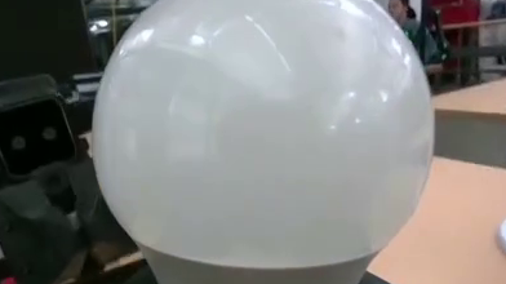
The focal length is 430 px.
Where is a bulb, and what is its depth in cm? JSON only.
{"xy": [262, 162], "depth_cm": 5.9}
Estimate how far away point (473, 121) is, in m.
1.612
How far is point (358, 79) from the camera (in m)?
0.060
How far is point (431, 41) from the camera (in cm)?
338.2
